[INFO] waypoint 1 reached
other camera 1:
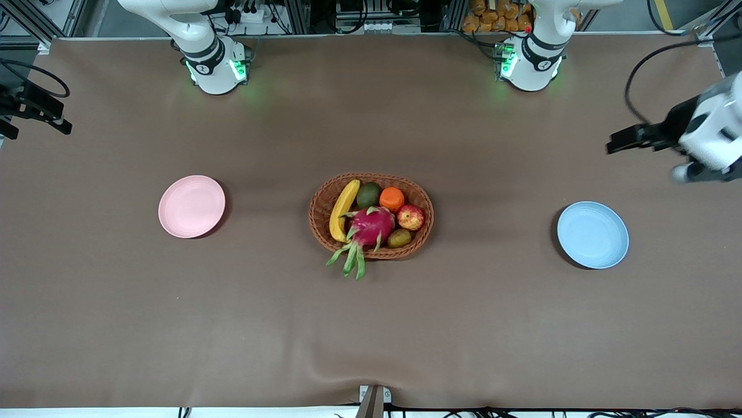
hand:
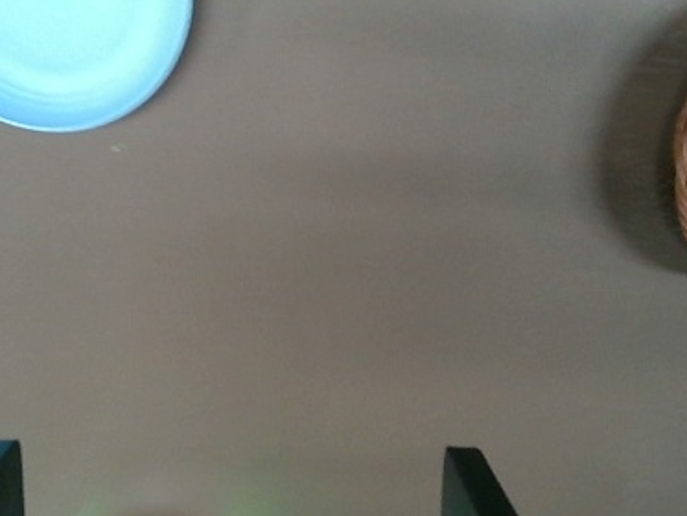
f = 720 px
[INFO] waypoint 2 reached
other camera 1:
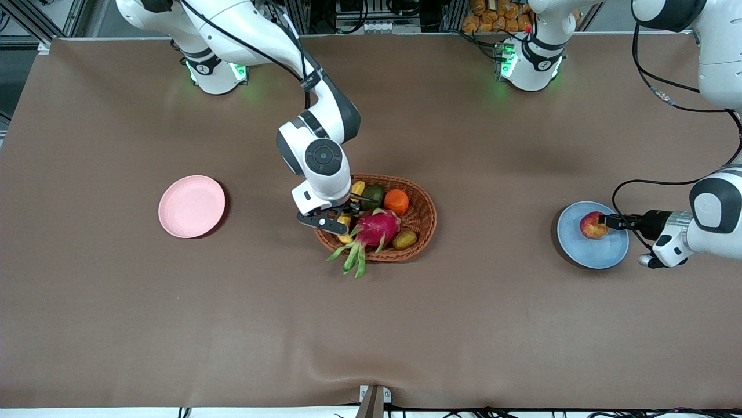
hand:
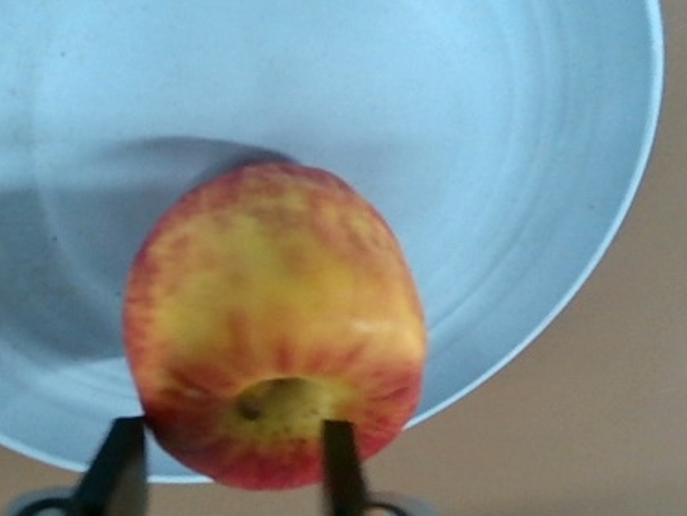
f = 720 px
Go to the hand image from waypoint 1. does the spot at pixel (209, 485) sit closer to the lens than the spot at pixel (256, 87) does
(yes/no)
No
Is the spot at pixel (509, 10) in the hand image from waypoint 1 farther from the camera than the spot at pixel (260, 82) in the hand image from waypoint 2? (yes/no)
Yes
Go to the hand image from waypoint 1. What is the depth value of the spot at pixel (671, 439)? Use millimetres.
Approximately 722 mm
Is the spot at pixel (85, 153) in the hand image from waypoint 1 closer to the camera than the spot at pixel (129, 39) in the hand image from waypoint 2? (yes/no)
No
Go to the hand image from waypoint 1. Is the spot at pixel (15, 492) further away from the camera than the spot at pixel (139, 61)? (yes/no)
No
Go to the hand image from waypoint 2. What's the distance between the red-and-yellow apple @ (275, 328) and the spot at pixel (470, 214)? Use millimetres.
Approximately 92 mm
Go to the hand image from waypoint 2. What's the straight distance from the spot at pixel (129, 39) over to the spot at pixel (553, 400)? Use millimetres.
Approximately 239 mm
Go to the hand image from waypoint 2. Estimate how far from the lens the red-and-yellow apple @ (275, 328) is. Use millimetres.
Approximately 144 mm
